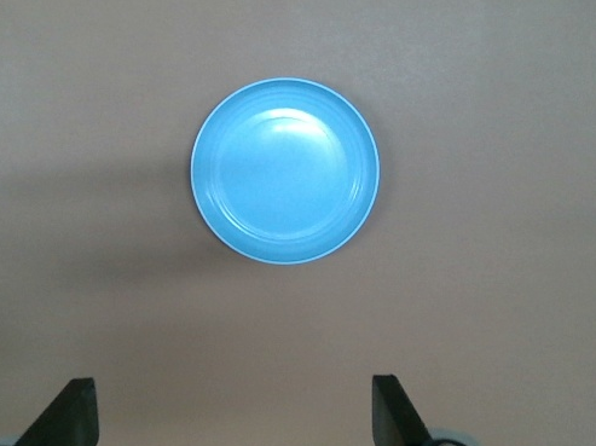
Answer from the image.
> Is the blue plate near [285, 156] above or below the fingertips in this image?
above
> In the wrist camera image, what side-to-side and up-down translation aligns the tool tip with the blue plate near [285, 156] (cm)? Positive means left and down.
-3.6, -8.0
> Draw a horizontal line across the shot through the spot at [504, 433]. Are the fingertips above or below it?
above
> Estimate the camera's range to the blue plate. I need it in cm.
50.4
